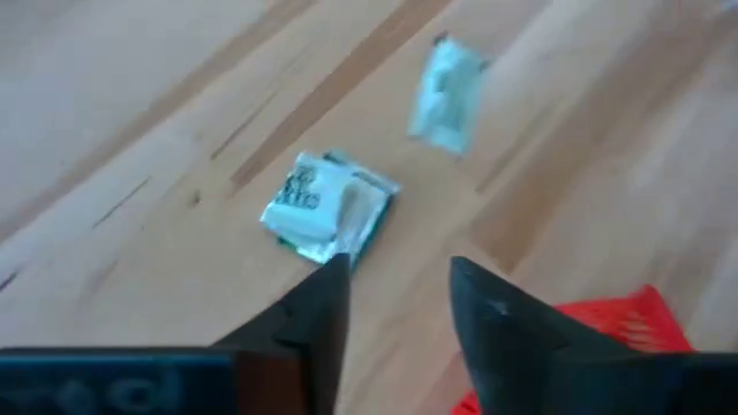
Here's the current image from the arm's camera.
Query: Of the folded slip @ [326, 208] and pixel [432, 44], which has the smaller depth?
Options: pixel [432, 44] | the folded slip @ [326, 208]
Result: the folded slip @ [326, 208]
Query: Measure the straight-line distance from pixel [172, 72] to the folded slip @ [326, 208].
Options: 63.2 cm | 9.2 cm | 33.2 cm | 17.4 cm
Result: 9.2 cm
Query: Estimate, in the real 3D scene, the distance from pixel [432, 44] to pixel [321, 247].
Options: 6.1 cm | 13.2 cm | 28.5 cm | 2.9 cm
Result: 13.2 cm
